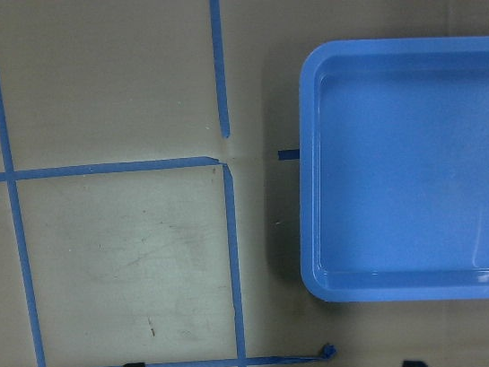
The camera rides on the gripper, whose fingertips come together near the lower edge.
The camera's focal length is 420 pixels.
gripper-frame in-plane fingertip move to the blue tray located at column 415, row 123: right 17 centimeters, up 12 centimeters
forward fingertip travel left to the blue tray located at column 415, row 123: 30 centimeters
